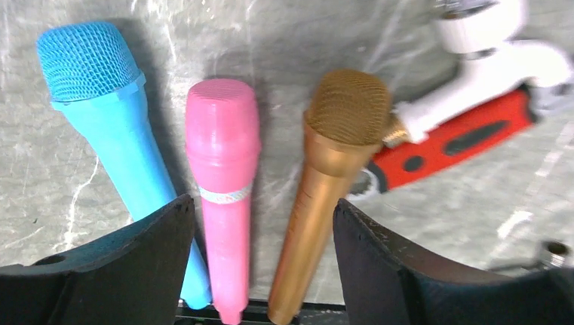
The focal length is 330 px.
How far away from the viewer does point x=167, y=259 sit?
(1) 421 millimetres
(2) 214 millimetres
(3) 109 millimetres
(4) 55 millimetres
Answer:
(3) 109 millimetres
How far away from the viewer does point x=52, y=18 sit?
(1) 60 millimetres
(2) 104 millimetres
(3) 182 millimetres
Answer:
(3) 182 millimetres
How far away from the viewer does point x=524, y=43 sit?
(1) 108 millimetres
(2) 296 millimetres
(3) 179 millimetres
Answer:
(3) 179 millimetres
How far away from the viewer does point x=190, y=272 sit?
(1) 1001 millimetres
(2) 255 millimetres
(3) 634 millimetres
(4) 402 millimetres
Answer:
(2) 255 millimetres
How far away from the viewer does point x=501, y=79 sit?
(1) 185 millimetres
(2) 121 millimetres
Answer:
(1) 185 millimetres
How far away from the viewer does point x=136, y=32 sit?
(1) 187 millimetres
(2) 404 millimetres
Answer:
(1) 187 millimetres
